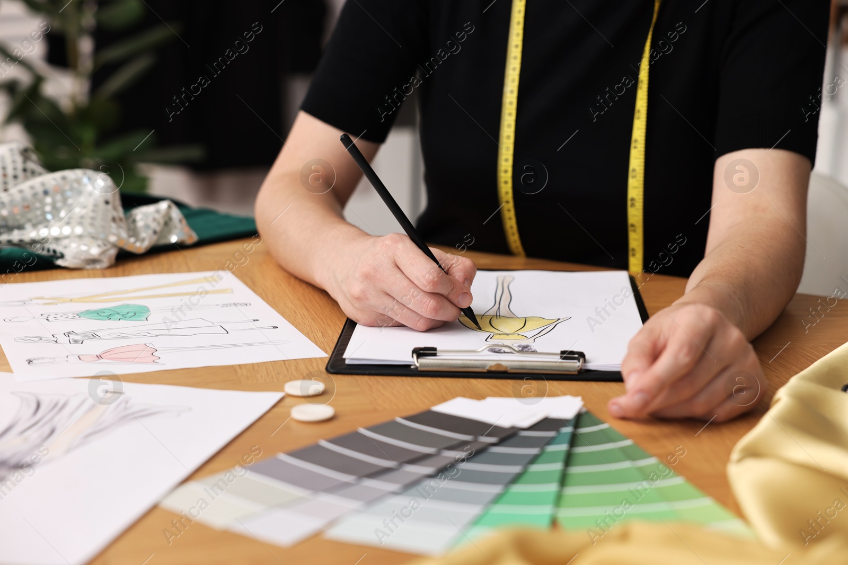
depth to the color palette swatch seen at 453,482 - 61.6 cm.
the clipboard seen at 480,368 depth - 75.9 cm.
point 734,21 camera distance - 104.6 cm.
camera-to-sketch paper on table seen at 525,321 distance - 85.5 cm.
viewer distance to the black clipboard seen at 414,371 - 76.1 cm.
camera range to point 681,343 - 68.5 cm.
